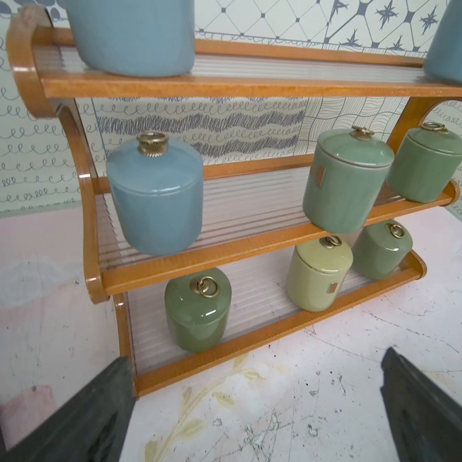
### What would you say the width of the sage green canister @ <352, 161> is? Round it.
7 cm

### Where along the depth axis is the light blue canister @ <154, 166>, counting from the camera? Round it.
20 cm

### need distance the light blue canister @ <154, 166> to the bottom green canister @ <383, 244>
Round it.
34 cm

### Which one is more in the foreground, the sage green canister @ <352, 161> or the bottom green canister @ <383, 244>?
the sage green canister

